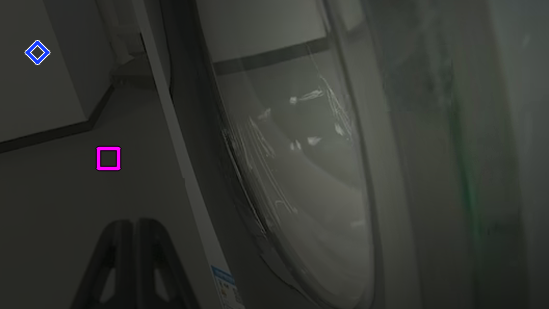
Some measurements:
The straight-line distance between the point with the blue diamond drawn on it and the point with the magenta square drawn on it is 1.3 ft.
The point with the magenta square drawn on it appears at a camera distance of 4.5 ft.
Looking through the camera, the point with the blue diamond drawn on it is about 4.6 ft away.
